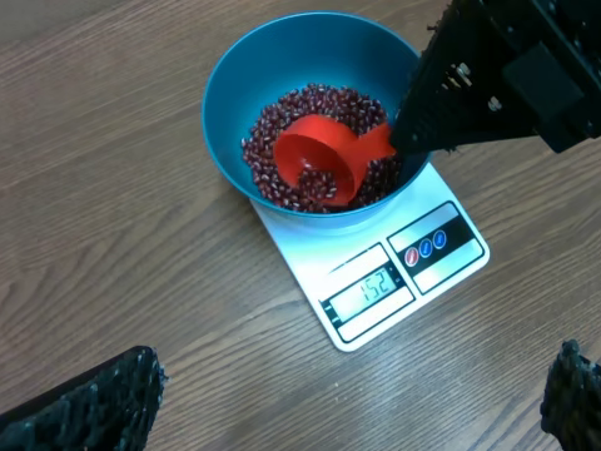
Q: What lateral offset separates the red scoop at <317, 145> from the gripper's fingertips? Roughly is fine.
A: Should be 3 cm to the left.
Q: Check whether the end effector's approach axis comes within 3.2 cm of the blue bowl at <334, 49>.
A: nope
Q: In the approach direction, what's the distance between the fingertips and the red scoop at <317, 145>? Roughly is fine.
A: 18 cm in the pointing direction.
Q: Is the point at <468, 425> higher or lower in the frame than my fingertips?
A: In the frame, the point at <468, 425> appears lower than the fingertips.
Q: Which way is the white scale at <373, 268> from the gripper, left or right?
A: Pretty sure it's right.
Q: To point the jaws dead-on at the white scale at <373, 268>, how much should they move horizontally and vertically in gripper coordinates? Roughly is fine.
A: Shift 1 cm to the right and 11 cm down.
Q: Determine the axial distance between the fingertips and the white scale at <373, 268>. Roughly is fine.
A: The white scale at <373, 268> is 21 cm ahead.
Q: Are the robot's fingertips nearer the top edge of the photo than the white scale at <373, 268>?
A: Nope.
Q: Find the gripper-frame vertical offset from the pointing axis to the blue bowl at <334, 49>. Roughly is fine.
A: In the end effector's frame, the vertical correction needed to align with the blue bowl at <334, 49> is 6 cm up.
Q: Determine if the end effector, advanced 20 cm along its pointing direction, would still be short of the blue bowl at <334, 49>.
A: yep
